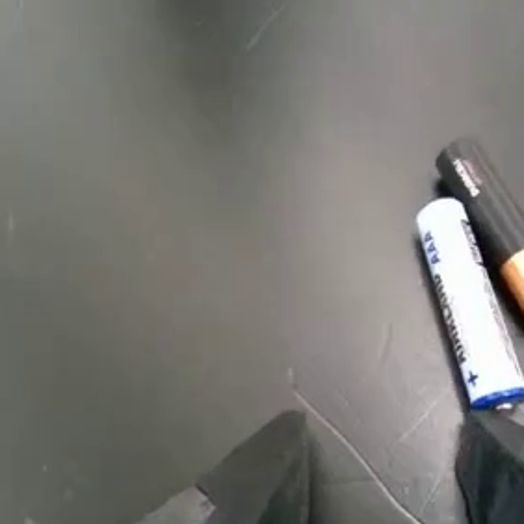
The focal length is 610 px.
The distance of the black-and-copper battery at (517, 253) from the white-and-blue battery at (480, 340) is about 19 mm.
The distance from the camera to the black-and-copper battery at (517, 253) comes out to 107 mm.
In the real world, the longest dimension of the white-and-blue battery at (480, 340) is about 39 mm.
